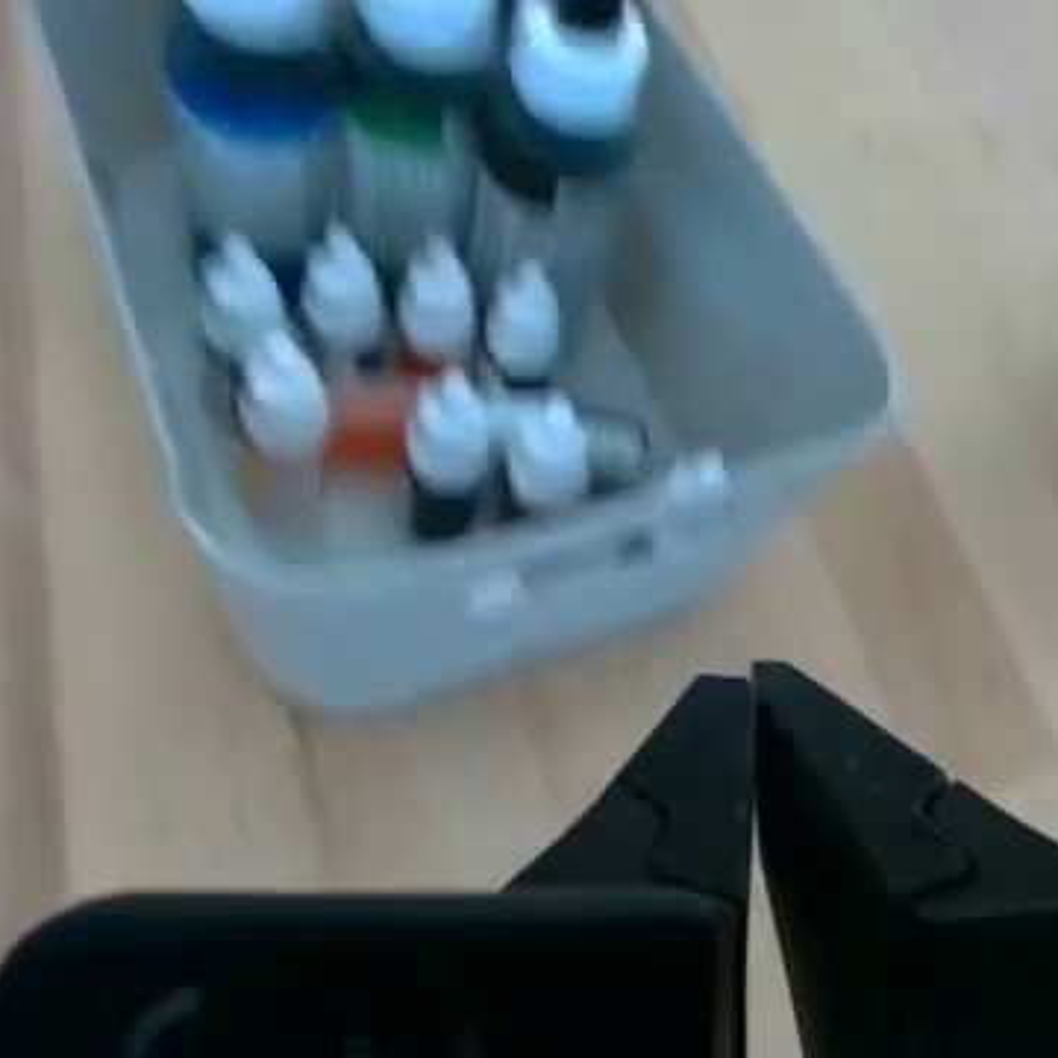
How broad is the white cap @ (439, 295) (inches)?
0.7
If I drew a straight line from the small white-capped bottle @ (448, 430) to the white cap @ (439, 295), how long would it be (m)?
0.044
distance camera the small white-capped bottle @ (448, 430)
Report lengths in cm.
21.9
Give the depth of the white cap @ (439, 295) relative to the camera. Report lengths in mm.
242
